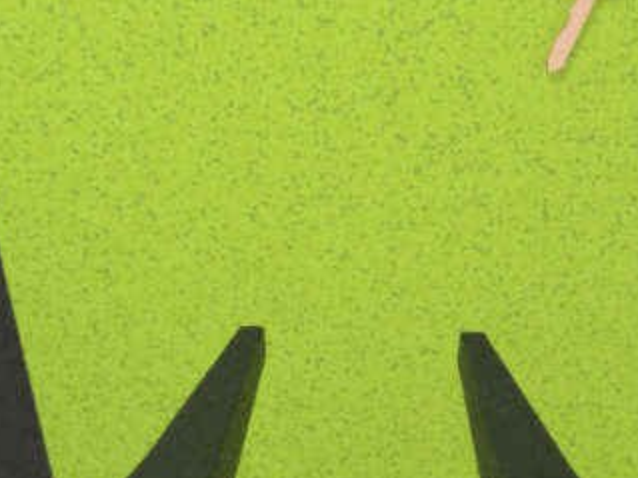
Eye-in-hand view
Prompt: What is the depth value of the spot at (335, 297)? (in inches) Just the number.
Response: 9.2

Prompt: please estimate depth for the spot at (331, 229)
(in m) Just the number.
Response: 0.222

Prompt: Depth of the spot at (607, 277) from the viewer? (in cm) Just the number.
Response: 22.4

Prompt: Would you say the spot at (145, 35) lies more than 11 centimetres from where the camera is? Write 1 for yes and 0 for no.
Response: 1

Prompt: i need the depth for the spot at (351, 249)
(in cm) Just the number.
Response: 22.5

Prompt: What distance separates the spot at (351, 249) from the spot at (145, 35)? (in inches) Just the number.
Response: 4.3

